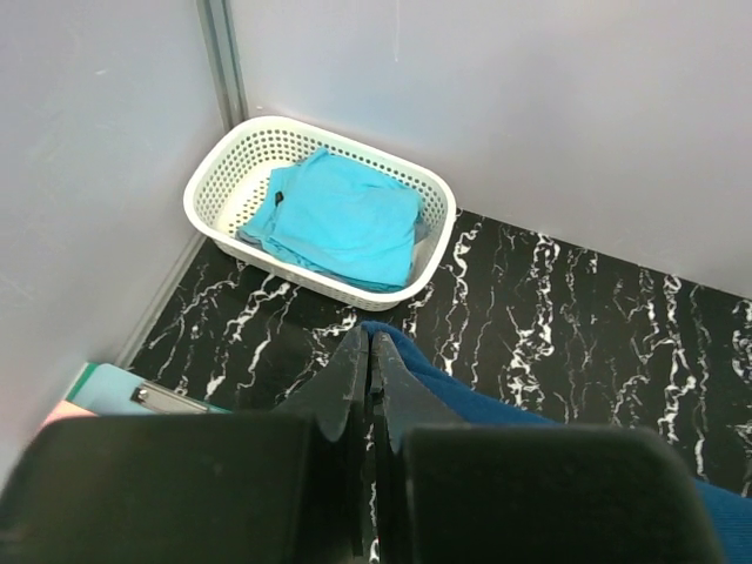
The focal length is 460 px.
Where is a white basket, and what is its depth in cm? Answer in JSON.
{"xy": [226, 190], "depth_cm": 68.7}
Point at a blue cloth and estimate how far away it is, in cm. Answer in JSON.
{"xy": [341, 222], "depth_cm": 64.4}
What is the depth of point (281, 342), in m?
0.619
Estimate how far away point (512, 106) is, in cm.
57.8
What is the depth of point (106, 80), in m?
0.445
